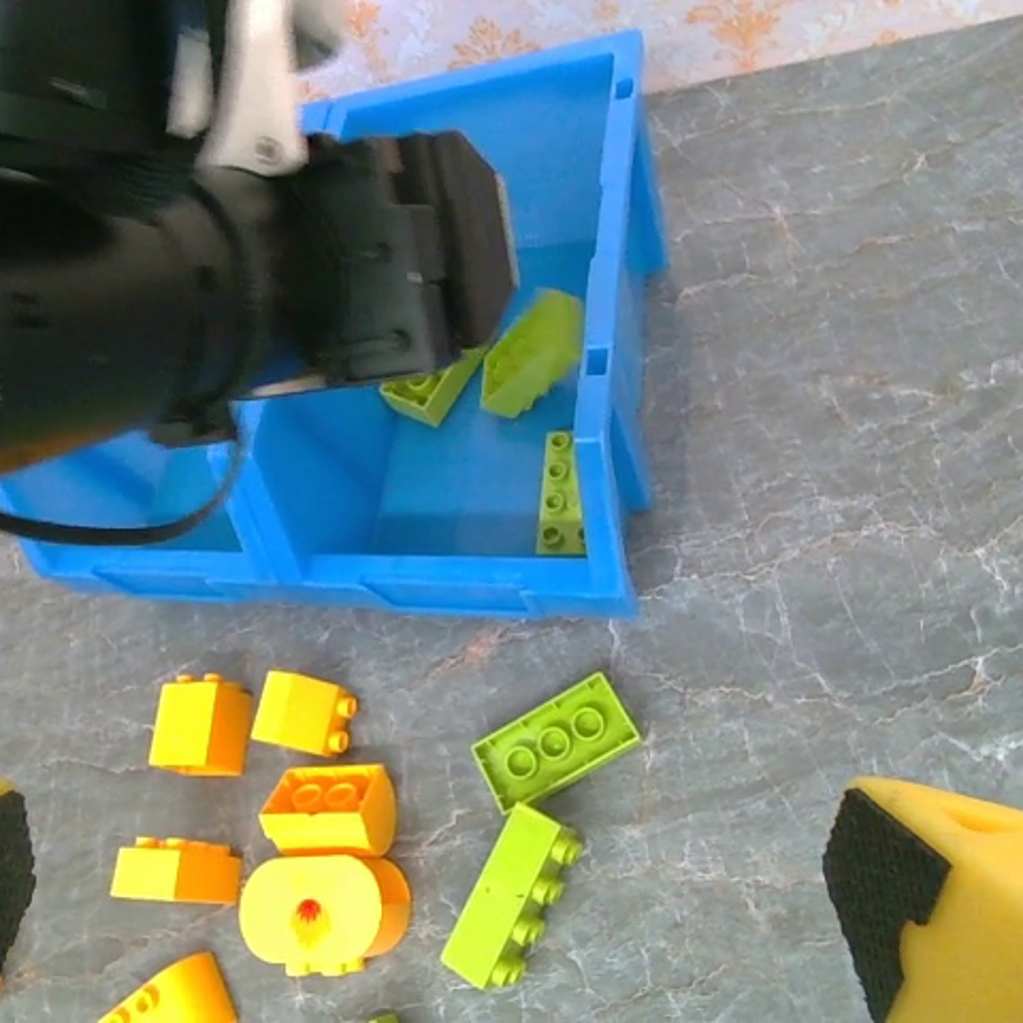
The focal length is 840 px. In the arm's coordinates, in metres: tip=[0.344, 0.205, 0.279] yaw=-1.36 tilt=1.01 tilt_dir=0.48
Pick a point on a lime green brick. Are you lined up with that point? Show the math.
Lime green brick: at (559, 501)
Spot straight below the gripper: (702, 911)
Gap right in the image ≈ -0.034 m
Gap up in the image ≈ 0.169 m
Image right, in the arm's axes = (cos(yaw), sin(yaw)) = (cos(-1.36), sin(-1.36)) = (0.209, -0.978)
Image up, in the arm's axes = (-sin(yaw), cos(yaw)) = (0.978, 0.209)
Move = gap right × image right + gap up × image up = -0.034 × (0.209, -0.978) + 0.169 × (0.978, 0.209) = (0.158, 0.069) m
Target = tip + move = (0.344, 0.205) + (0.158, 0.069) = (0.502, 0.274) m
Length of the move = √(0.158² + 0.069²) = 0.172 m
Lined up (within 0.02 m)? 0.172 ≥ 0.02, so no
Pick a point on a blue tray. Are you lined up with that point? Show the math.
Blue tray: at (361, 506)
Spot straight below the gripper: (702, 911)
Gap right in the image ≈ -0.132 m
Gap up in the image ≈ 0.184 m
Image right, in the arm's axes = (cos(yaw), sin(yaw)) = (cos(-1.36), sin(-1.36)) = (0.209, -0.978)
Image up, in the arm's axes = (-sin(yaw), cos(yaw)) = (0.978, 0.209)
Move = gap right × image right + gap up × image up = -0.132 × (0.209, -0.978) + 0.184 × (0.978, 0.209) = (0.152, 0.168) m
Target = tip + move = (0.344, 0.205) + (0.152, 0.168) = (0.496, 0.373) m
Length of the move = √(0.152² + 0.168²) = 0.227 m
Lined up (within 0.02 m)? 0.227 ≥ 0.02, so no
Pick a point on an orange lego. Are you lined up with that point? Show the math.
Orange lego: at (303, 715)
Spot straight below the gripper: (702, 911)
Gap right in the image ≈ -0.157 m
Gap up in the image ≈ 0.082 m
Image right, in the arm's axes = (cos(yaw), sin(yaw)) = (cos(-1.36), sin(-1.36)) = (0.209, -0.978)
Image up, in the arm's axes = (-sin(yaw), cos(yaw)) = (0.978, 0.209)
Move = gap right × image right + gap up × image up = -0.157 × (0.209, -0.978) + 0.082 × (0.978, 0.209) = (0.047, 0.171) m
Target = tip + move = (0.344, 0.205) + (0.047, 0.171) = (0.391, 0.376) m
Length of the move = √(0.047² + 0.171²) = 0.177 m
Lined up (within 0.02 m)? 0.177 ≥ 0.02, so no
